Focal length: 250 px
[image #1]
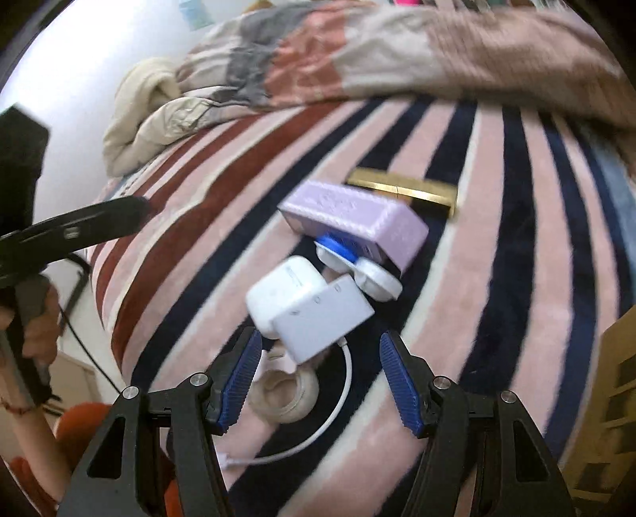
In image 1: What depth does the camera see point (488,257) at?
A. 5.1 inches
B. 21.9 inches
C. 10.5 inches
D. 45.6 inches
A

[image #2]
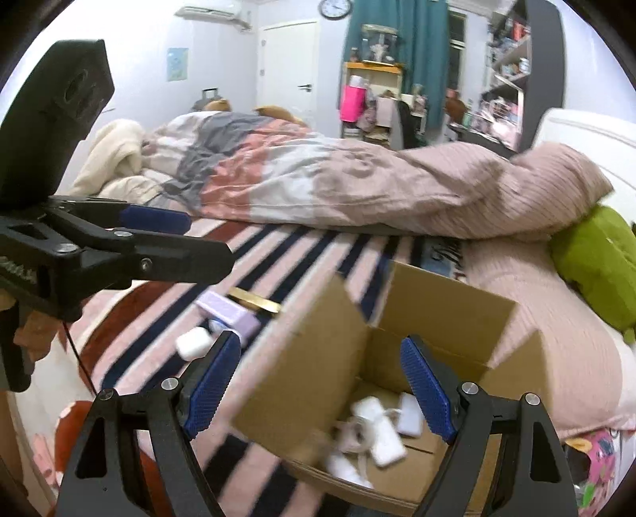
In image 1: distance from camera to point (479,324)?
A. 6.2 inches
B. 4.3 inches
B

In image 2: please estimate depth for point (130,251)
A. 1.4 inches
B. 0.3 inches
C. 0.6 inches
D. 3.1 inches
D

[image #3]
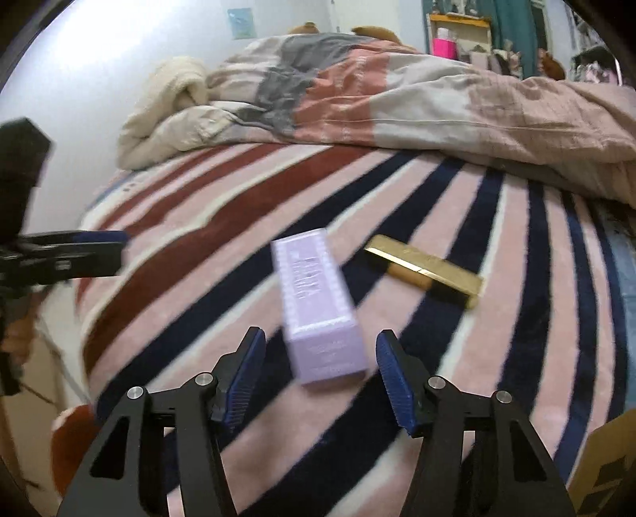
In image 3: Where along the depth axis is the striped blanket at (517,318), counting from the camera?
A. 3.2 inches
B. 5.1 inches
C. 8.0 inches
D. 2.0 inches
B

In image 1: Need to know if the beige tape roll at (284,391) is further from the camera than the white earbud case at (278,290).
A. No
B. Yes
A

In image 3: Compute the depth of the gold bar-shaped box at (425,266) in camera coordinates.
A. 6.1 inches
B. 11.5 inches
A

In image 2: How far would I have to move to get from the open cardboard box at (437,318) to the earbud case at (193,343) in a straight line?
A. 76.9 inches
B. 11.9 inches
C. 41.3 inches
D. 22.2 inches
B

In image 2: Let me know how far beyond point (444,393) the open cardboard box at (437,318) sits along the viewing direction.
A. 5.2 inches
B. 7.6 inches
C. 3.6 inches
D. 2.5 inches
A

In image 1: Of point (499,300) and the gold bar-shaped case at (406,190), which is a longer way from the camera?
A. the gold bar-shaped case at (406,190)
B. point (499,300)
A

